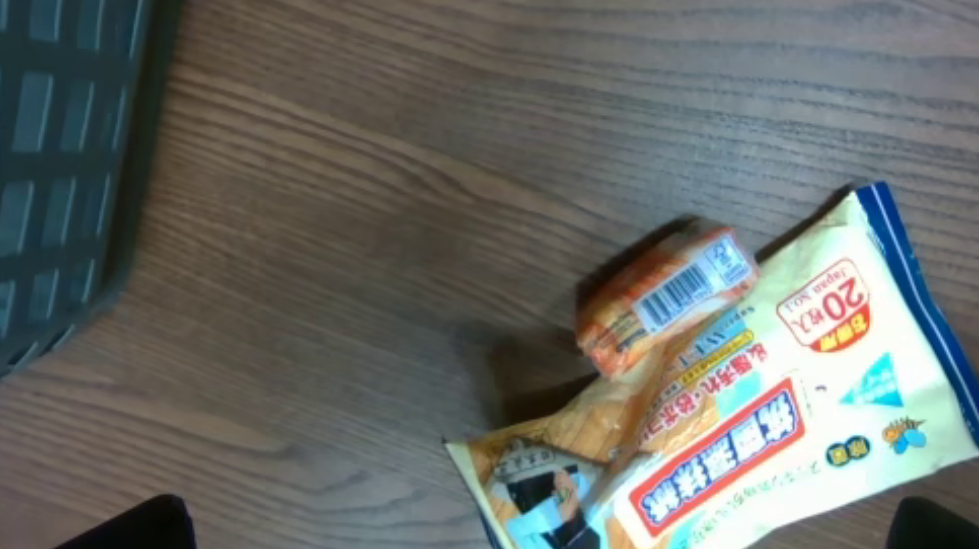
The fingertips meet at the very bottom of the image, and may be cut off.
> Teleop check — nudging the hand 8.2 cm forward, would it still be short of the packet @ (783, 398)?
yes
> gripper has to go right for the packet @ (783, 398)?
yes
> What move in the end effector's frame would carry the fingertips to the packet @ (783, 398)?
right: 10.9 cm, down: 8.8 cm, forward: 16.2 cm
